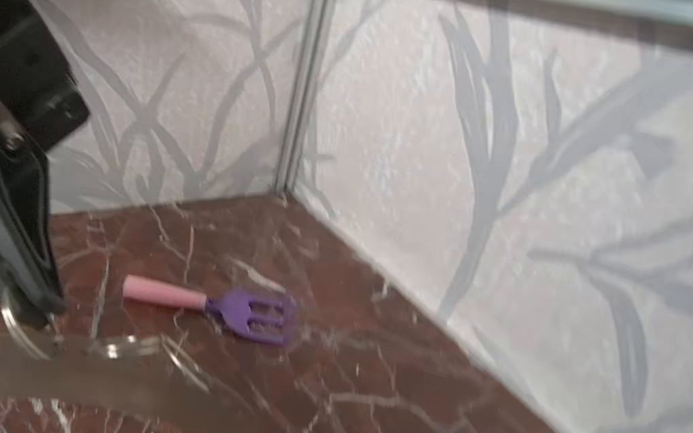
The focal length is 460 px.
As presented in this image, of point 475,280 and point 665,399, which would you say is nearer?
point 665,399

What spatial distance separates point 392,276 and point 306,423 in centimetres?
31.5

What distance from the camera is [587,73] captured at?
56.1 cm

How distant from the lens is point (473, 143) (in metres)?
0.658

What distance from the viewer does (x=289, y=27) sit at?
0.809 metres

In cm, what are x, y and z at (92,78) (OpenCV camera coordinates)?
(-38.3, -19.9, 62.4)

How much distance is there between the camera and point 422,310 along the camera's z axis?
0.684m

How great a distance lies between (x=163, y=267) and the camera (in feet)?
1.914

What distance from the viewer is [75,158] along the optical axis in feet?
2.156

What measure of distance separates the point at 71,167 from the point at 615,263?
0.714m

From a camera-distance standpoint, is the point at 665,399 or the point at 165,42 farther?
the point at 165,42

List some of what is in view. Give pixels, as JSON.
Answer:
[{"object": "keyring", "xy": [28, 385]}, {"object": "small wire ring", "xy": [13, 322]}]

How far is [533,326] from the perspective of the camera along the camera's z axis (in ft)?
2.051

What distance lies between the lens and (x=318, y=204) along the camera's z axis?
885mm

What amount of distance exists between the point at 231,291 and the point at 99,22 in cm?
41.3

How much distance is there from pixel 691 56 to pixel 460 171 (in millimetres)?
236

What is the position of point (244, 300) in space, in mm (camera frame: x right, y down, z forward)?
(-131, 101, 573)

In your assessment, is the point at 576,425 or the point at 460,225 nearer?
the point at 576,425
